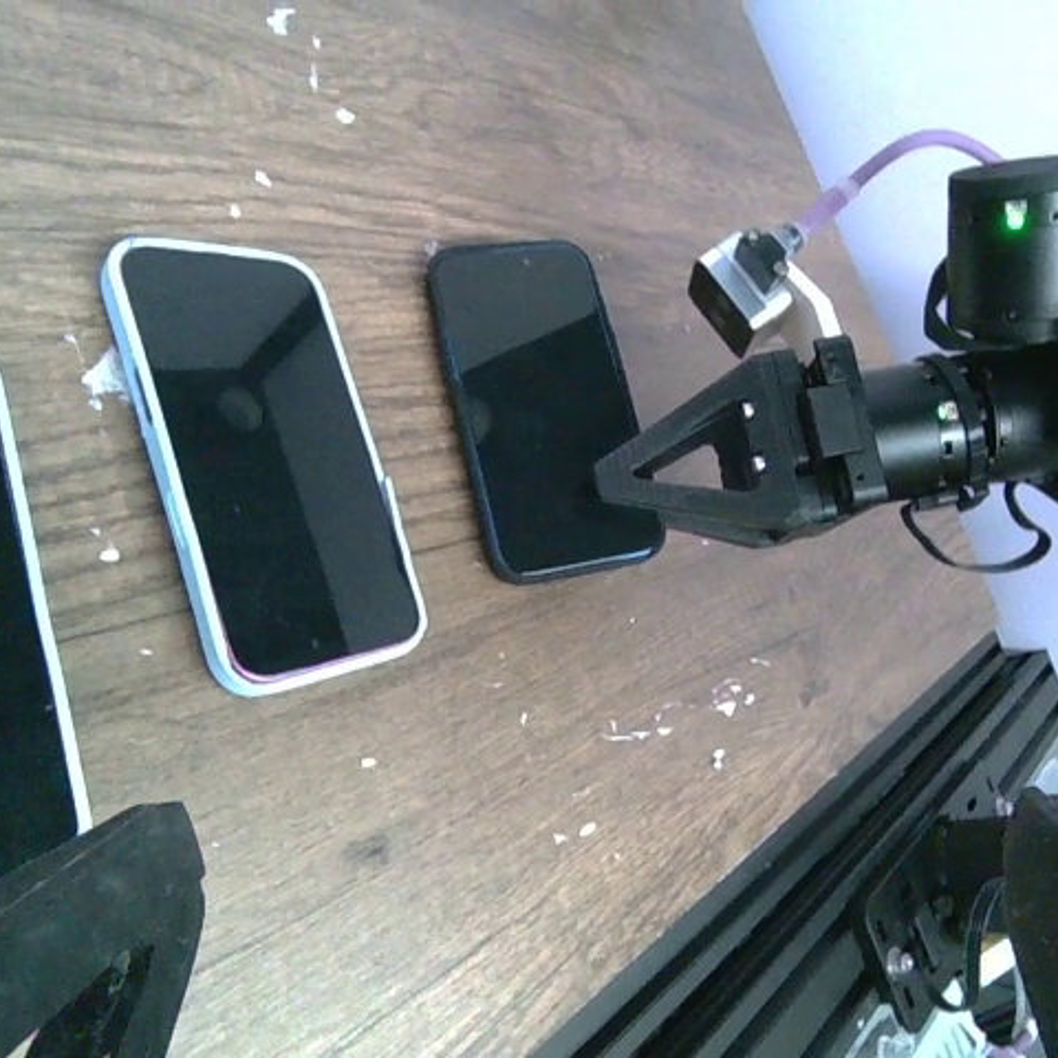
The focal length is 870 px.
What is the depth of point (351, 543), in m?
0.29
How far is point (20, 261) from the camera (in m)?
0.26
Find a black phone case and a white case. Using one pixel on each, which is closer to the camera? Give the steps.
Black phone case: pixel (501, 567), depth ≈ 34.3 cm
White case: pixel (117, 307), depth ≈ 26.4 cm
Comparison: 26.4 < 34.3
Closer to the camera: white case
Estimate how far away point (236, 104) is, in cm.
33.5
